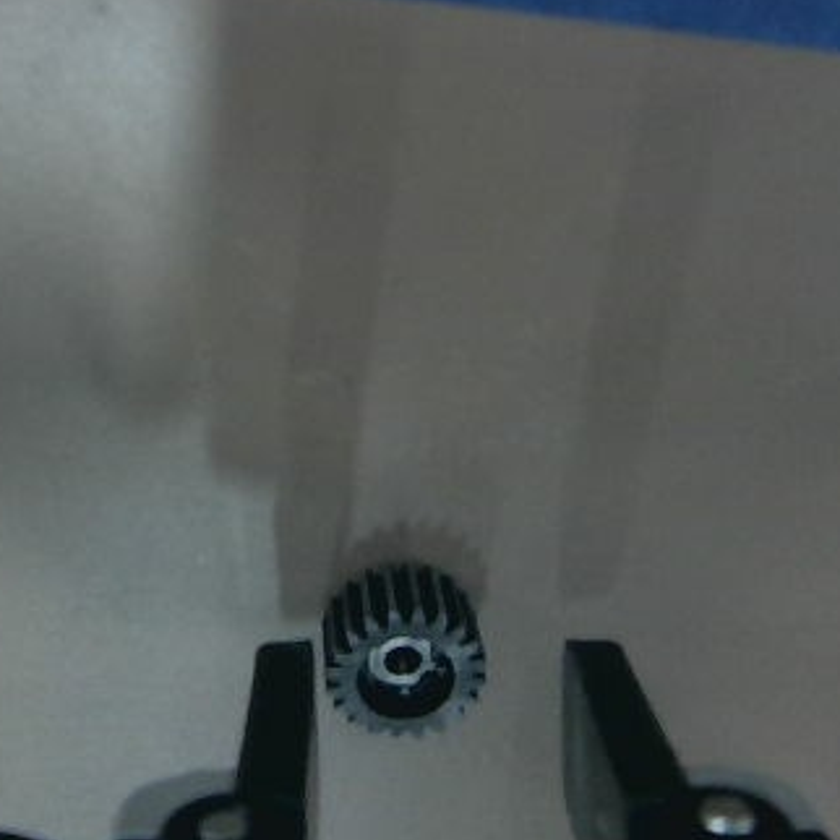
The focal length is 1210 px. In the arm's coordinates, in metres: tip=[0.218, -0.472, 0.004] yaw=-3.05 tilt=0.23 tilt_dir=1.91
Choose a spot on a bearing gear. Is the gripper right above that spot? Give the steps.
Bearing gear: at (403, 656)
Where the gripper would land: (435, 702)
Error right in the image ≈ -0.004 m
Error up in the image ≈ 0.004 m
Image right, in the arm's axes = (cos(yaw), sin(yaw)) = (cos(-3.05), sin(-3.05)) = (-0.996, -0.091)
Image up, in the arm's axes = (-sin(yaw), cos(yaw)) = (0.091, -0.996)
Move = error right × image right + error up × image up = -0.004 × (-0.996, -0.091) + 0.004 × (0.091, -0.996) = (0.004, -0.004) m
New position = tip + move = (0.218, -0.472) + (0.004, -0.004) = (0.222, -0.476) m
Distance to move = √(0.004² + (-0.004)²) = 0.006 m
Lined up (within 0.02 m)? 0.006 < 0.02, so yes
